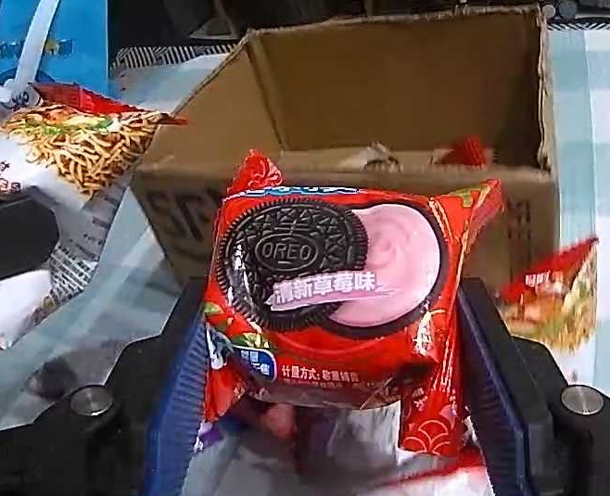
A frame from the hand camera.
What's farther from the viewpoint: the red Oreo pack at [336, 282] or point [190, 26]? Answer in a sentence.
Point [190, 26] sits farther back.
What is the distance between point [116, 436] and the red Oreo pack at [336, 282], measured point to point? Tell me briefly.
Close to 0.049m.
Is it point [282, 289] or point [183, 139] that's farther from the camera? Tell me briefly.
Point [183, 139], I'd say.
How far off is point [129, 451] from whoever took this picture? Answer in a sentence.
The camera is 0.070m from point [129, 451].
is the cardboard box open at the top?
yes, the box is open and you can see inside it.
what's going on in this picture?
a gripper is holding up a red oreo pack in front of an open cardboard box, with other snack packets lying around on a checked cloth.
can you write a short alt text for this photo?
a gripper holding a snack pack near an open cardboard box.
